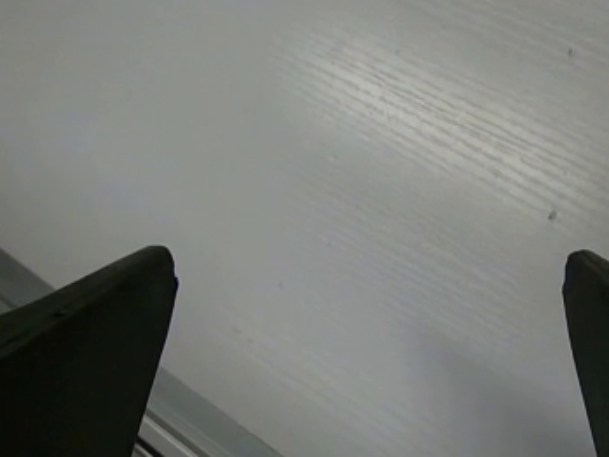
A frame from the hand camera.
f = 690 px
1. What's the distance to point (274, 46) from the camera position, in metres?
roughly 0.303 m
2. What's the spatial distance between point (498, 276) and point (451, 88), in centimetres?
roughly 7.6 cm
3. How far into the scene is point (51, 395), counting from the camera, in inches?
roughly 4.1 in
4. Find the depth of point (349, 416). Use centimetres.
roughly 27.6 cm
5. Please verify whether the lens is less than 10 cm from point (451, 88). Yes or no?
no
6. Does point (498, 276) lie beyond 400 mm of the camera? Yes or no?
no
